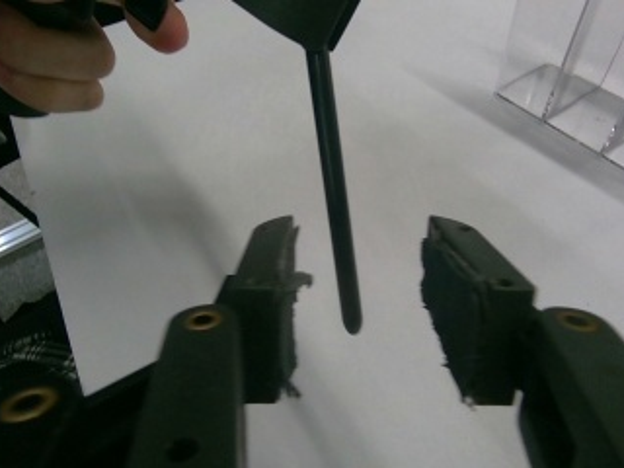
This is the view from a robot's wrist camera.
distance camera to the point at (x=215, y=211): 25.8 cm.
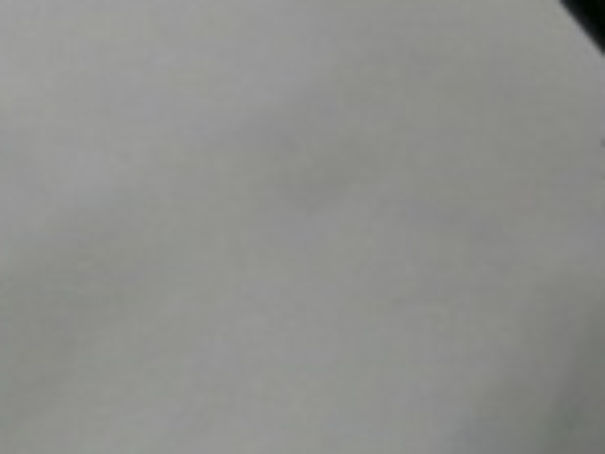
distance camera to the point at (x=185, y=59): 29.8 cm.
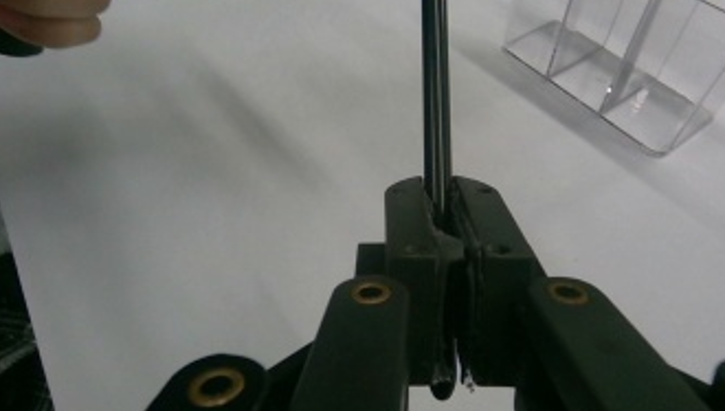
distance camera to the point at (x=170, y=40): 33.9 cm.
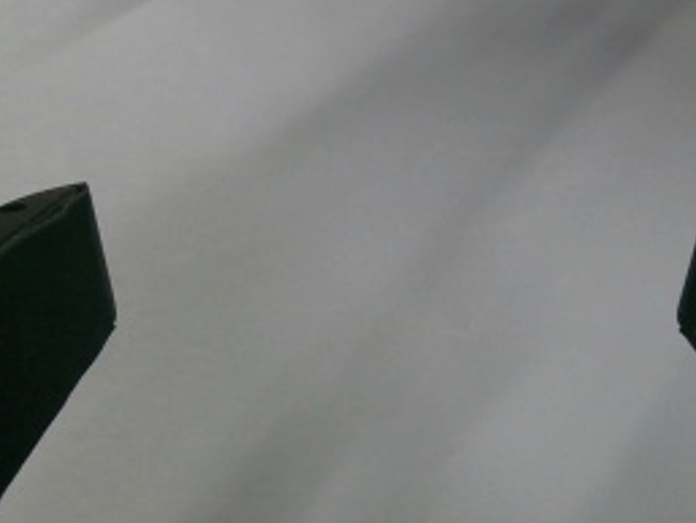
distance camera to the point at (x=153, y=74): 21.7 cm.
